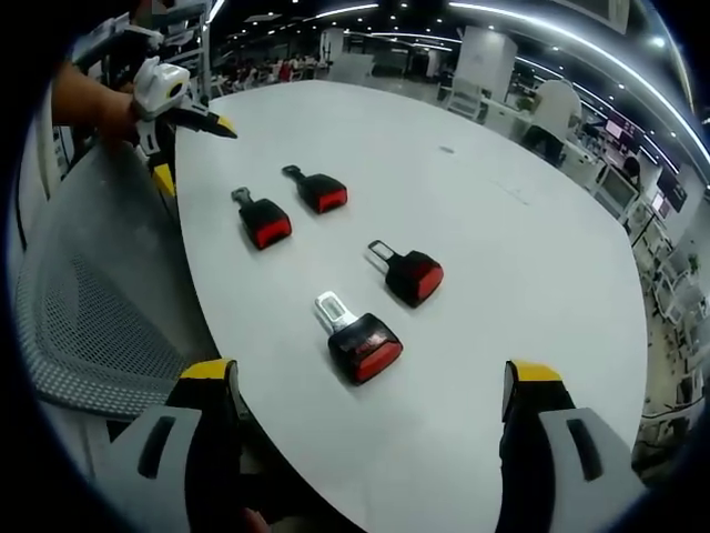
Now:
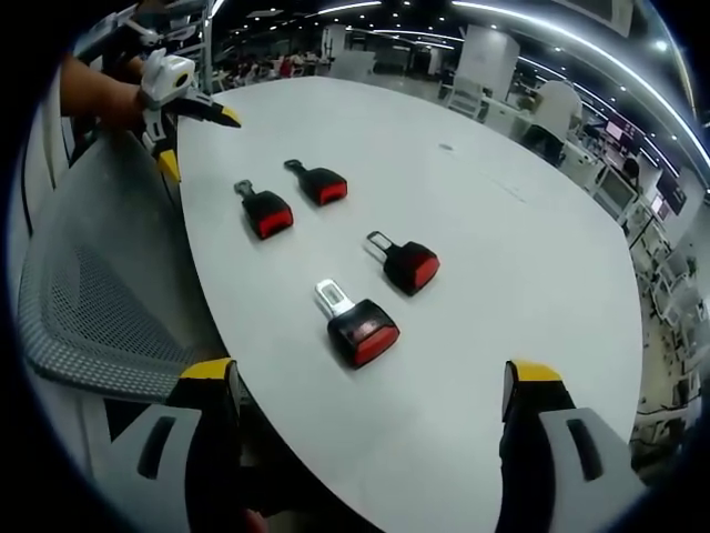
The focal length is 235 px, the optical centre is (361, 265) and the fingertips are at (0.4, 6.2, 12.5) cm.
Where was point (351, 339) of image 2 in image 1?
[353, 355]
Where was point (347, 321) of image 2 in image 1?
[349, 336]
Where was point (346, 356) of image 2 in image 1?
[348, 373]
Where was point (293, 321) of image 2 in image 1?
[293, 334]
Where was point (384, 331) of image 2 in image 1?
[387, 347]
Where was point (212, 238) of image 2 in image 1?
[210, 248]
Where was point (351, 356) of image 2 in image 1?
[352, 373]
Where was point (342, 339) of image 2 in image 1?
[343, 355]
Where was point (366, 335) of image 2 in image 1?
[368, 352]
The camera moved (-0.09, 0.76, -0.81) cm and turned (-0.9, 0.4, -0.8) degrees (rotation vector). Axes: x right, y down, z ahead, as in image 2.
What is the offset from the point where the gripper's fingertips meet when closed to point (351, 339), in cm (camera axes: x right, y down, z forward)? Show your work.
Same point in image 1: (353, 355)
Lens distortion: too large to triangulate
Depth ≈ 18.7 cm
Right of the camera ≈ -0.9 cm
Down from the camera ≈ 6.0 cm
Offset = (right, down, depth) - fingertips = (-0.9, 6.0, 18.7) - (0.4, 6.2, 12.5) = (-1.3, -0.2, 6.2) cm
Would the fingertips close on that exact spot? no
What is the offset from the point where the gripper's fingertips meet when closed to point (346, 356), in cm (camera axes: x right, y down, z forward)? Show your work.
Same point in image 1: (348, 373)
Lens distortion: too large to triangulate
Depth ≈ 19.2 cm
Right of the camera ≈ -1.3 cm
Down from the camera ≈ 7.9 cm
Offset = (right, down, depth) - fingertips = (-1.3, 7.9, 19.2) - (0.4, 6.2, 12.5) = (-1.7, 1.7, 6.7) cm
Would the fingertips close on that exact spot? no
